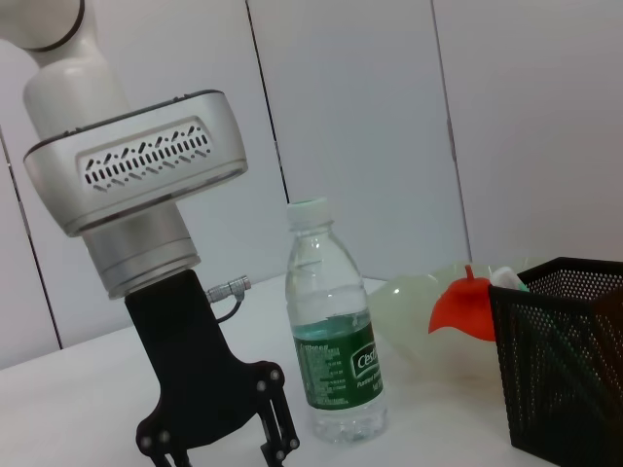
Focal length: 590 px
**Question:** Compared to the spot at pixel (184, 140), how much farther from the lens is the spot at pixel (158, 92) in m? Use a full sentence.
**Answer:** The depth of the spot at pixel (158, 92) minus the depth of the spot at pixel (184, 140) comes out to 0.592 metres.

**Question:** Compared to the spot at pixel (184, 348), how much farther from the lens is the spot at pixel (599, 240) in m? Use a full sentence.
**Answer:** The depth of the spot at pixel (599, 240) minus the depth of the spot at pixel (184, 348) comes out to 0.235 metres.

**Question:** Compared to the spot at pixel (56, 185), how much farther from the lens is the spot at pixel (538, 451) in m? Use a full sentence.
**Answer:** The depth of the spot at pixel (538, 451) minus the depth of the spot at pixel (56, 185) comes out to 0.085 metres.

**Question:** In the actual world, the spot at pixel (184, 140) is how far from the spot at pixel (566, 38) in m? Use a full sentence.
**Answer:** Measured in 3D, the distance from the spot at pixel (184, 140) to the spot at pixel (566, 38) is 0.407 metres.

